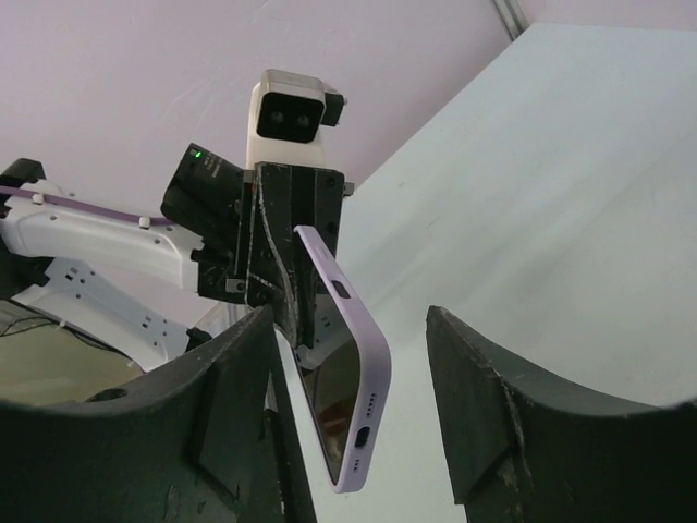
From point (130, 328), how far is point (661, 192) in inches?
23.81

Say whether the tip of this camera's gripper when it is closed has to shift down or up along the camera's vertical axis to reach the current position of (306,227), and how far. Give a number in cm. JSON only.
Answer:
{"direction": "up", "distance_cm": 4.0}

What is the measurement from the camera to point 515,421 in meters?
0.067

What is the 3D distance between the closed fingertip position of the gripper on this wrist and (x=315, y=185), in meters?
0.158

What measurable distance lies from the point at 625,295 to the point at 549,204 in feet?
0.521

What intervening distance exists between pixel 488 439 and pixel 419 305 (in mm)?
477

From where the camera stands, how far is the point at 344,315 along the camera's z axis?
0.558ft

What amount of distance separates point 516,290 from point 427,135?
1.383ft

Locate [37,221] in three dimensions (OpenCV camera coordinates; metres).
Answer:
(-0.287, -0.039, 0.382)

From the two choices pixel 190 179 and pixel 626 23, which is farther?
pixel 626 23

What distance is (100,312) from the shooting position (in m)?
0.484

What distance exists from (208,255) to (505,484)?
358 mm

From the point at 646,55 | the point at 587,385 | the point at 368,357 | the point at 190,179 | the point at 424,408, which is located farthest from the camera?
the point at 646,55

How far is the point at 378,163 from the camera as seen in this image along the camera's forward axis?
0.876 m

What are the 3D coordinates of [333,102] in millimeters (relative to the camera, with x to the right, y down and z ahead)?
(-13, -110, 290)

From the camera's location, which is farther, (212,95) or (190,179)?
(212,95)

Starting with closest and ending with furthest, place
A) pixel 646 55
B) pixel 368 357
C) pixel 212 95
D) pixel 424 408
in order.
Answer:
pixel 368 357
pixel 424 408
pixel 646 55
pixel 212 95

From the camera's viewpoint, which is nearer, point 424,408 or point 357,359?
point 357,359

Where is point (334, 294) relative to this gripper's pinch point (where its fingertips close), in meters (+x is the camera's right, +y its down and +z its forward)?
(-0.007, -0.004, 0.036)

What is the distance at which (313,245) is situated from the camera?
9.28 inches

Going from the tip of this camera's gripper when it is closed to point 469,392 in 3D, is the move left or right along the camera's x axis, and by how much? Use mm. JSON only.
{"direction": "right", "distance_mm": 27}

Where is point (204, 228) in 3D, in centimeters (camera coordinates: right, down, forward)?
(-12.5, -3.0, 35.6)

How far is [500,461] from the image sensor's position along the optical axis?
7.4cm

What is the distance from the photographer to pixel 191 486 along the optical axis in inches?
2.88

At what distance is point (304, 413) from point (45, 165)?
0.593 meters

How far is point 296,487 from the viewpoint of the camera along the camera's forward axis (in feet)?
1.691

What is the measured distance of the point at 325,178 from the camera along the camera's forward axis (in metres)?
0.292
